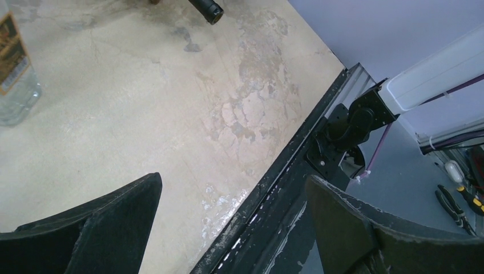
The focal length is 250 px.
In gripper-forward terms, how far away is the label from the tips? Roughly 121 mm.
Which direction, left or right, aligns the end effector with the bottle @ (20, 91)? Looks like left.
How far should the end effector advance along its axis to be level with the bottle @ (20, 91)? Around 125 mm forward.
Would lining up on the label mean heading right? nope
